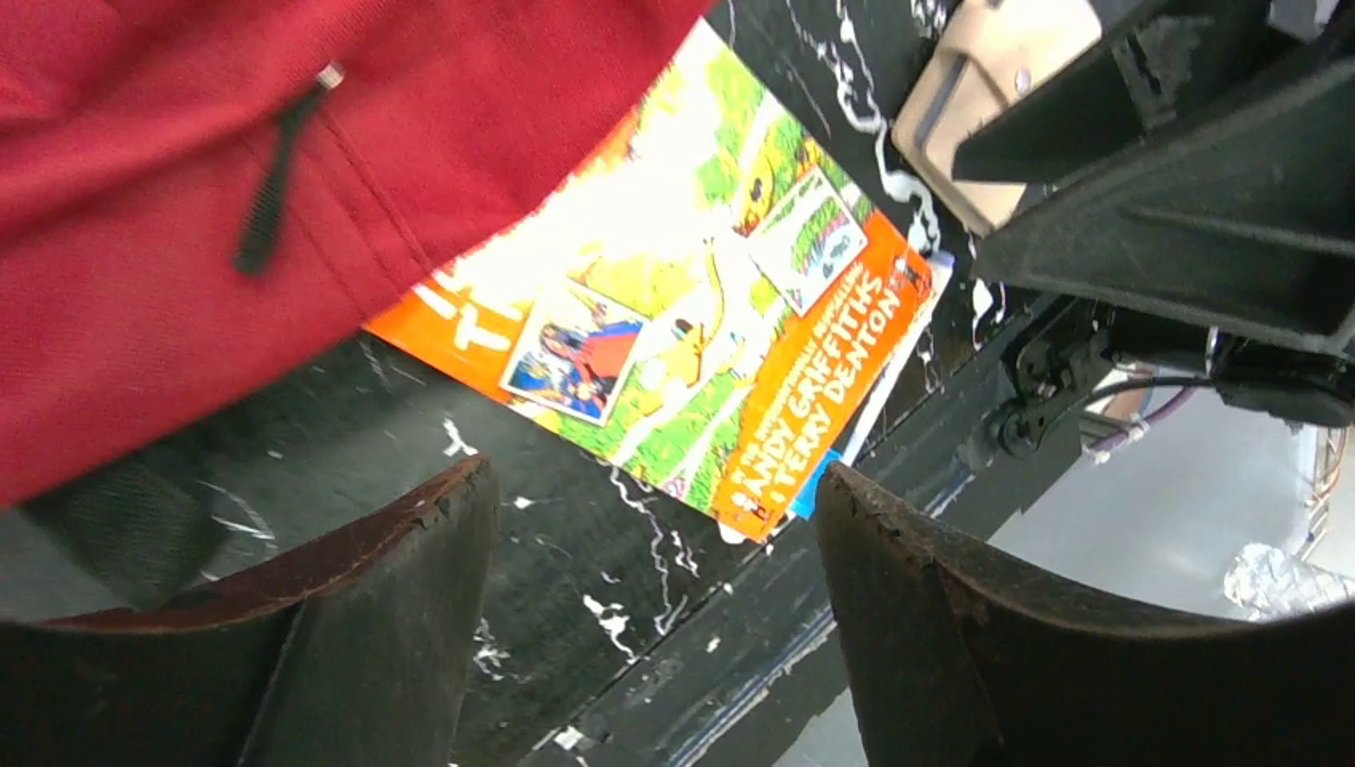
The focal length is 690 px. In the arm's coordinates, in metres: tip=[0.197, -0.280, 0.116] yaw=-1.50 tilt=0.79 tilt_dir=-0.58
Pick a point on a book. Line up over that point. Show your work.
Book: pixel (679, 318)
Where the gripper would land: (525, 387)
Error right in the picture: about 0.053 m
Error up in the picture: about 0.017 m
Picture right, in the arm's axes = (cos(yaw), sin(yaw)) = (cos(-1.50), sin(-1.50)) = (0.071, -0.997)
Picture up, in the arm's axes = (-sin(yaw), cos(yaw)) = (0.997, 0.071)
Move = error right * picture right + error up * picture up = 0.053 * (0.071, -0.997) + 0.017 * (0.997, 0.071) = (0.021, -0.052) m
New position = tip + move = (0.197, -0.280) + (0.021, -0.052) = (0.218, -0.332) m
Length of the move = sqrt(0.021^2 + (-0.052)^2) = 0.056 m
Already lined up (within 0.02 m)? 0.056 >= 0.02, so no
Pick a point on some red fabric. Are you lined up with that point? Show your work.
Red fabric: pixel (491, 87)
Where the gripper would land: (525, 387)
Error right in the picture: about -0.012 m
Error up in the picture: about 0.083 m
Picture right, in the arm's axes = (cos(yaw), sin(yaw)) = (cos(-1.50), sin(-1.50)) = (0.071, -0.997)
Picture up, in the arm's axes = (-sin(yaw), cos(yaw)) = (0.997, 0.071)
Move = error right * picture right + error up * picture up = -0.012 * (0.071, -0.997) + 0.083 * (0.997, 0.071) = (0.082, 0.018) m
New position = tip + move = (0.197, -0.280) + (0.082, 0.018) = (0.279, -0.262) m
Length of the move = sqrt(0.082^2 + 0.018^2) = 0.084 m
Lined up (within 0.02 m)? 0.084 >= 0.02, so no
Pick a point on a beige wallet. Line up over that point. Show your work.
Beige wallet: pixel (1013, 40)
Where the gripper would land: (525, 387)
Error right in the picture: about 0.222 m
Error up in the picture: about 0.122 m
Picture right, in the arm's axes = (cos(yaw), sin(yaw)) = (cos(-1.50), sin(-1.50)) = (0.071, -0.997)
Picture up, in the arm's axes = (-sin(yaw), cos(yaw)) = (0.997, 0.071)
Move = error right * picture right + error up * picture up = 0.222 * (0.071, -0.997) + 0.122 * (0.997, 0.071) = (0.137, -0.213) m
New position = tip + move = (0.197, -0.280) + (0.137, -0.213) = (0.334, -0.493) m
Length of the move = sqrt(0.137^2 + (-0.213)^2) = 0.253 m
Already lined up (within 0.02 m)? 0.253 >= 0.02, so no
